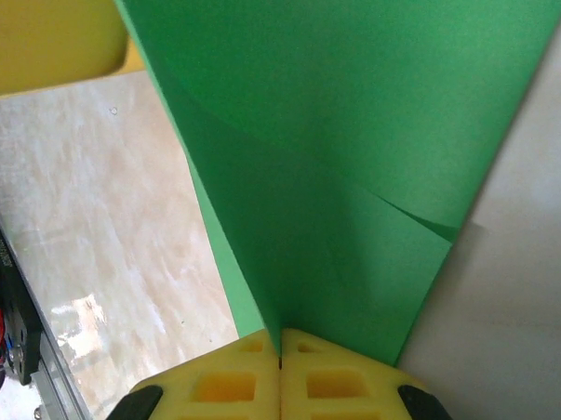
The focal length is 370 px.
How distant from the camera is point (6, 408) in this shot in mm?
373

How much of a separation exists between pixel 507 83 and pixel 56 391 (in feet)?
1.06

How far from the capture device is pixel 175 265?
13.2 centimetres

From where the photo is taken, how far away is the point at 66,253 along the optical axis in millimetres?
215

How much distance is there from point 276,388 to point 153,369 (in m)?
0.11

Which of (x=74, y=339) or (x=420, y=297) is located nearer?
(x=420, y=297)

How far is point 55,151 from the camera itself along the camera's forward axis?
8.43 inches

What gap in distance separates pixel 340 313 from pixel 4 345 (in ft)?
1.21

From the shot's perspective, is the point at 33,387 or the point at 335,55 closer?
the point at 335,55

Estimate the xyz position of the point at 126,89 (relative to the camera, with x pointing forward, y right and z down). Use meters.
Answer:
(0.146, -0.062, -0.048)

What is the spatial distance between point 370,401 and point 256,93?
6.0 centimetres

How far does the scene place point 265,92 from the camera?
0.07m

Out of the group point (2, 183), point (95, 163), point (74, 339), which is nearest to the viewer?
point (95, 163)

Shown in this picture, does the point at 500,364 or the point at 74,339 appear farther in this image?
the point at 74,339

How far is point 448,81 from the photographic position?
6.1 cm

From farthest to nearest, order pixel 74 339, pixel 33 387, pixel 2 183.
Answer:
pixel 2 183
pixel 33 387
pixel 74 339

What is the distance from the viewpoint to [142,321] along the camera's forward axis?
0.15m

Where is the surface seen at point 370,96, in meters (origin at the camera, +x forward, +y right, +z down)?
(0.068, 0.017, -0.021)

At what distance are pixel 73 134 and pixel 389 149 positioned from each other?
181 millimetres

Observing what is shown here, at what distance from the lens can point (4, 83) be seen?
4.9 cm

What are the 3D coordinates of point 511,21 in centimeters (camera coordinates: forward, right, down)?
(5.5, 3.5, -2.9)

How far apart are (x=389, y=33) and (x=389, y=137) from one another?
0.70 inches

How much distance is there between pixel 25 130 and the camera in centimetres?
25.4
